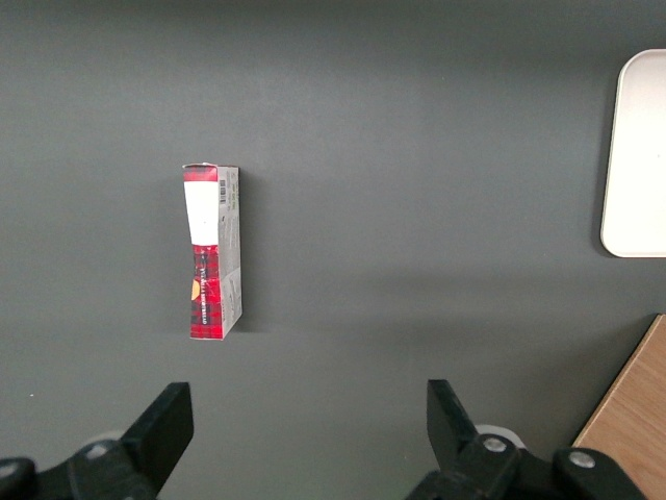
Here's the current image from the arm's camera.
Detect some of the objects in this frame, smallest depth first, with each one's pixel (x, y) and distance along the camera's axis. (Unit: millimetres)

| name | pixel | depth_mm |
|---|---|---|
| red and white box | [211, 191] | 445 |
| brown wooden board | [629, 425] | 546 |
| white tray | [634, 219] | 550 |

